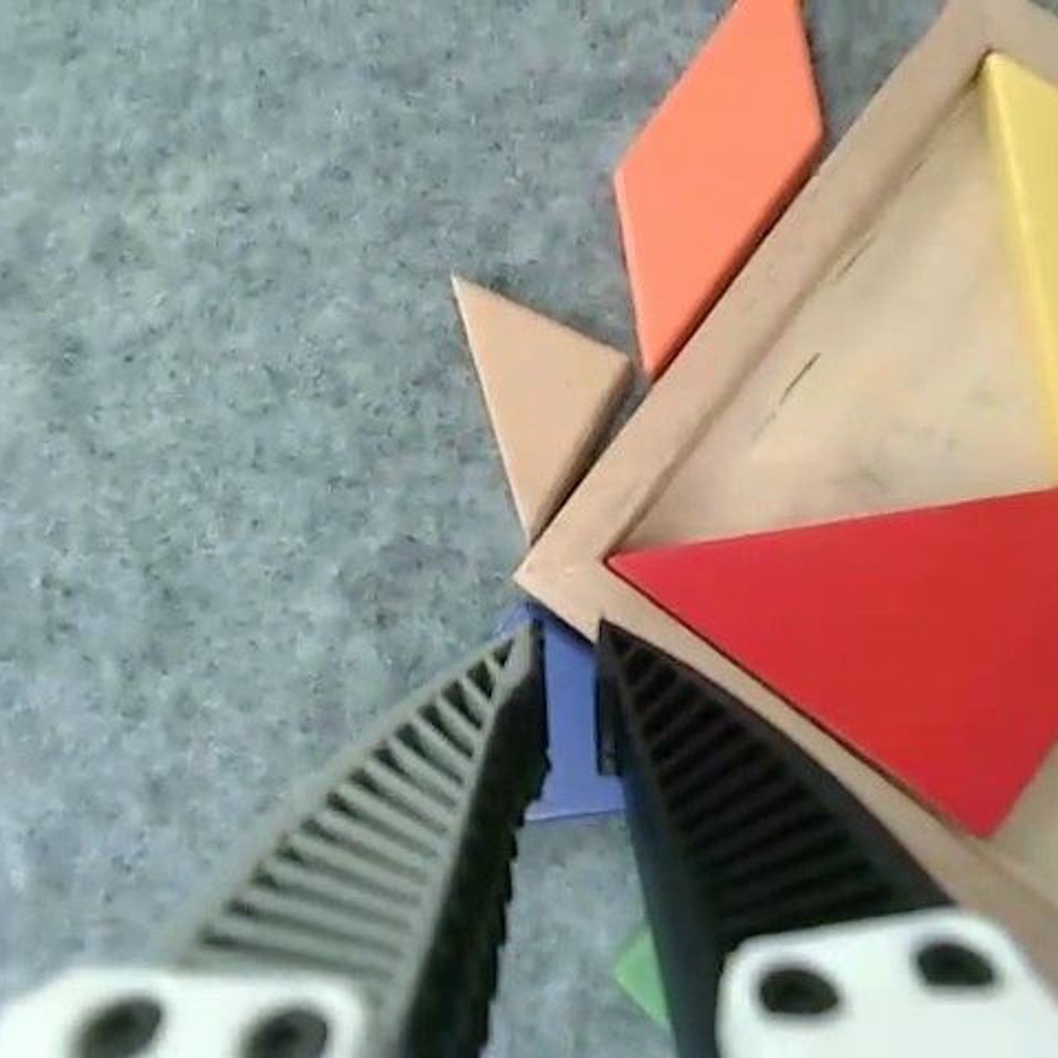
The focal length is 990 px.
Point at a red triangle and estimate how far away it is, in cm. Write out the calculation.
Position in the image: (944, 638)
Opposite edges: (929, 510), (979, 835)
Apparent size = √((979 - 929)² + (835 - 510)²) = 329 px
Actual size ≈ 4.9 cm
Distance = focal length × actual size / apparent size = 990 × 4.9 / 329 = 14.7 cm
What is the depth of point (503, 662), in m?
0.114
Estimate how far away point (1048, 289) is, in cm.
15.7
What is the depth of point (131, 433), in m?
0.180
